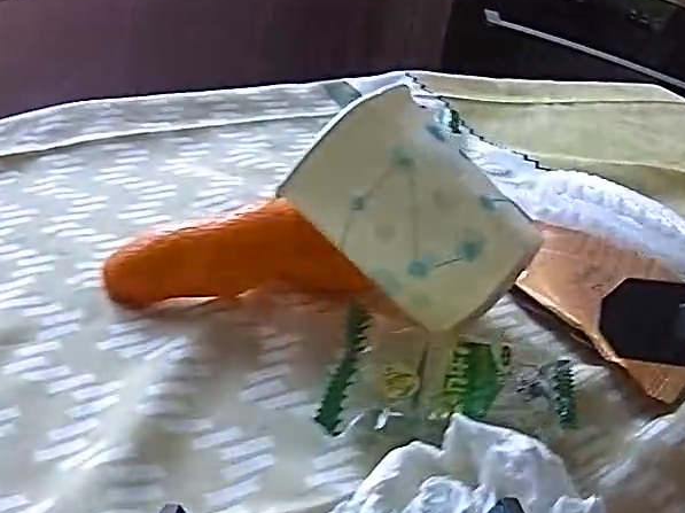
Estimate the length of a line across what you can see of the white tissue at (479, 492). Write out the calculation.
Actual size ≈ 6.5 cm
Endpoints: (343, 501), (575, 487)
Size in the image = √((575 - 343)² + (501 - 487)²) = 232 px
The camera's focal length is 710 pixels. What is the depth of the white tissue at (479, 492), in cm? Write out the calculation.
Distance = focal length × actual size / size in the image = 710 × 6.5 / 232 = 19.9 cm
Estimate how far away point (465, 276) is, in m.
0.23
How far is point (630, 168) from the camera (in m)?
0.43
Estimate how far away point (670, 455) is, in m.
0.22
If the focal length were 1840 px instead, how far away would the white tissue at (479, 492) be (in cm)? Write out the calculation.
Distance = focal length × actual size / size in the image = 1840 × 6.5 / 232 = 51.6 cm
